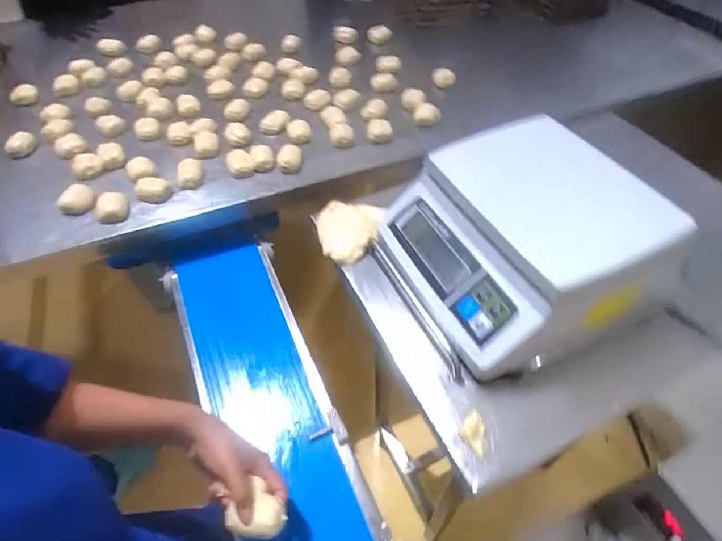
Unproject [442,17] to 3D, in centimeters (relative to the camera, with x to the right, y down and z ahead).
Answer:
(22.5, -69.9, 120.1)

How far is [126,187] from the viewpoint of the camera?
877 mm

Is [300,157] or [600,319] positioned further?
[300,157]

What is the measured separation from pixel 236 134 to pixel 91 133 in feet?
1.138

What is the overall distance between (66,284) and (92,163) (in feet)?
2.608

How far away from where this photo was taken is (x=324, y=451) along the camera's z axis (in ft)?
2.024

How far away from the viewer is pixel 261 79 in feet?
3.349

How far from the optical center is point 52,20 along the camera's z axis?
4.408 ft

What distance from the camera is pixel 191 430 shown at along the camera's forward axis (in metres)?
0.468

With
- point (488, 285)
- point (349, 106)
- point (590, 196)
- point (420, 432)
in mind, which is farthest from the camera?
point (420, 432)

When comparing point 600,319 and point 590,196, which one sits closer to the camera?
point 600,319

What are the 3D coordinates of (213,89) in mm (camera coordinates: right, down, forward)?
(-341, -417, 1004)

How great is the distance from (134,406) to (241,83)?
2.695 feet

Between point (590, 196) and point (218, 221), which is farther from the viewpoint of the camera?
point (218, 221)

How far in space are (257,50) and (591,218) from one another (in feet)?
3.160

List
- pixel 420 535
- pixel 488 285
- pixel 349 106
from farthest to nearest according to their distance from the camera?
pixel 420 535, pixel 349 106, pixel 488 285

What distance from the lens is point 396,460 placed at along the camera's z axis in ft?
3.959

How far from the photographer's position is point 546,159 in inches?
21.58

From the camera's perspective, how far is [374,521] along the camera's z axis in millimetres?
572

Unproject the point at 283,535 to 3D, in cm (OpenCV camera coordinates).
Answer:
(-9.8, 33.4, 55.4)

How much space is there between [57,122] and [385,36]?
0.818 metres

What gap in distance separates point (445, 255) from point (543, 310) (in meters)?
0.126

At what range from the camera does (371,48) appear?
1.174 m
